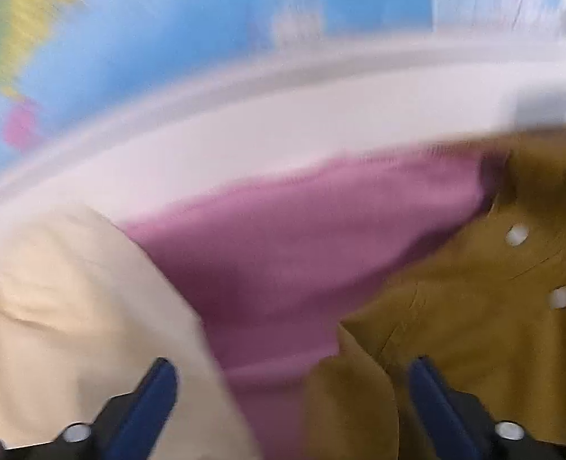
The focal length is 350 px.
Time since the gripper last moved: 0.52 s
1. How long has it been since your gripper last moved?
0.52 s
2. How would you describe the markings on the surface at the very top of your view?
Blurry blue with colourful patches
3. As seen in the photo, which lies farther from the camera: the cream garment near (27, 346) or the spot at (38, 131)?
The spot at (38, 131).
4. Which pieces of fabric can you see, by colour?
Cream, pink and brown fabric
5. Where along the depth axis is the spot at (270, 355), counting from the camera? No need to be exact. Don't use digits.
Twenty-four centimetres.
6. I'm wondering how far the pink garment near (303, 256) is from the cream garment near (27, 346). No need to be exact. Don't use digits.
Twenty-two centimetres.
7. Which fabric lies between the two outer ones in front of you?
The pink one
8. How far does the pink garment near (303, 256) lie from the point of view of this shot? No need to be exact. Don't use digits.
Twenty-nine centimetres.
